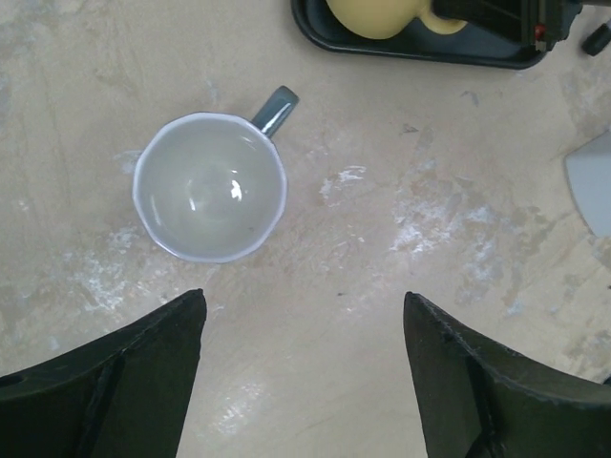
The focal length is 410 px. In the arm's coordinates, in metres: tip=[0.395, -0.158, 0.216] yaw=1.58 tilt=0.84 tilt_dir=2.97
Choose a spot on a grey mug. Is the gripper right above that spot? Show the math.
Grey mug: pixel (211, 186)
Going straight down, the gripper lands at: (267, 255)
Offset right in the picture ≈ -0.042 m
Offset up in the picture ≈ 0.051 m
Picture right, in the arm's axes = (cos(yaw), sin(yaw)) = (cos(1.58), sin(1.58)) = (-0.009, 1.000)
Picture up, in the arm's axes = (-sin(yaw), cos(yaw)) = (-1.000, -0.009)
Move = offset right · picture right + offset up · picture up = -0.042 · (-0.009, 1.000) + 0.051 · (-1.000, -0.009) = (-0.051, -0.042) m
Target = tip + move = (0.395, -0.158) + (-0.051, -0.042) = (0.344, -0.200) m
Length of the move = √((-0.051)² + (-0.042)²) = 0.066 m
Lined up (within 0.02 m)? 0.066 ≥ 0.02, so no
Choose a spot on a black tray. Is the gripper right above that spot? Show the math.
Black tray: pixel (488, 48)
Going straight down, the gripper lands at: (267, 255)
Offset right in the picture ≈ 0.200 m
Offset up in the picture ≈ 0.191 m
Picture right, in the arm's axes = (cos(yaw), sin(yaw)) = (cos(1.58), sin(1.58)) = (-0.009, 1.000)
Picture up, in the arm's axes = (-sin(yaw), cos(yaw)) = (-1.000, -0.009)
Move = offset right · picture right + offset up · picture up = 0.200 · (-0.009, 1.000) + 0.191 · (-1.000, -0.009) = (-0.193, 0.198) m
Target = tip + move = (0.395, -0.158) + (-0.193, 0.198) = (0.202, 0.040) m
Length of the move = √((-0.193)² + 0.198²) = 0.277 m
Lined up (within 0.02 m)? 0.277 ≥ 0.02, so no
